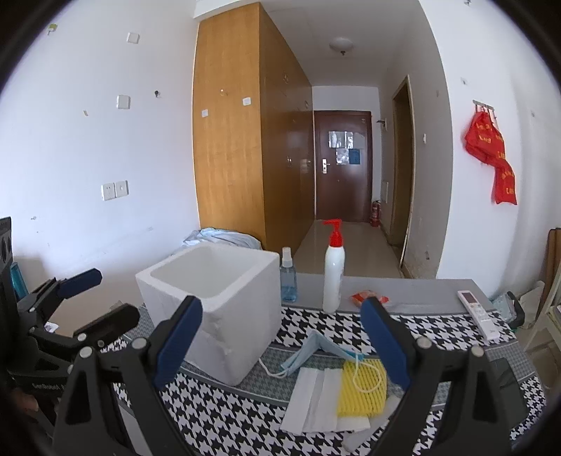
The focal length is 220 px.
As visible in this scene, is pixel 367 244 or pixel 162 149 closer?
pixel 162 149

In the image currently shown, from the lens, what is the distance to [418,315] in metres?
0.390

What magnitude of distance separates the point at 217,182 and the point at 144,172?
589mm

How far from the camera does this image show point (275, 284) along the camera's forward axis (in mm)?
354

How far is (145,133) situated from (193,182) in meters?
0.613

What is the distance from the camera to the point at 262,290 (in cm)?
31.2

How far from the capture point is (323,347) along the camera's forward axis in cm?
33.5

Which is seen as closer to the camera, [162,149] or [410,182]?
[162,149]

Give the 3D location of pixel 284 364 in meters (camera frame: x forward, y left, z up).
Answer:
(0.298, -0.006, -0.197)

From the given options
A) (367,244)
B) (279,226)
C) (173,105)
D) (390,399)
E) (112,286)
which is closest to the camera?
(390,399)

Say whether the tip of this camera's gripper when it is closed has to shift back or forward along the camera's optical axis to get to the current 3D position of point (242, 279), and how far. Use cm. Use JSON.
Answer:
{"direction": "forward", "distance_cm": 15.1}

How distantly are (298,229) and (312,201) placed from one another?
1204mm

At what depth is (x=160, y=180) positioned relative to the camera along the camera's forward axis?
4.098 feet

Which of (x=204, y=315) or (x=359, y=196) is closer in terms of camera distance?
(x=204, y=315)

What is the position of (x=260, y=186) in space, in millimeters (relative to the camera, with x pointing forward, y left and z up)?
(1479, 144, 365)

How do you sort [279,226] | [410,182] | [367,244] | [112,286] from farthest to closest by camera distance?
[367,244]
[410,182]
[279,226]
[112,286]

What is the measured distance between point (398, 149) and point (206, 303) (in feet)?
9.243

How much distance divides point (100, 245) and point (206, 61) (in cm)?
156.9

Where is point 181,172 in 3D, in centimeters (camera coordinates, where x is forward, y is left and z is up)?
(143.4, 74.6, 49.4)

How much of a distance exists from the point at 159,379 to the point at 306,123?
3.336 m

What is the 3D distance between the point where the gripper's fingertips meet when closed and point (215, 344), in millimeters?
163

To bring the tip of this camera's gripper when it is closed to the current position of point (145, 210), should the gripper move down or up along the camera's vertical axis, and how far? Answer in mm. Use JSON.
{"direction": "up", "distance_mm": 216}

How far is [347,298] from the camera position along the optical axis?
48.5 cm

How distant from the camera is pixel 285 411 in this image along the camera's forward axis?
0.749ft

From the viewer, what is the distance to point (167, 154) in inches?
49.93

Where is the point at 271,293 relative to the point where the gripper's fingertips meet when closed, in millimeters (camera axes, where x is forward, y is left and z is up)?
(213, 17, -53)

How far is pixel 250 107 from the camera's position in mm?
1295
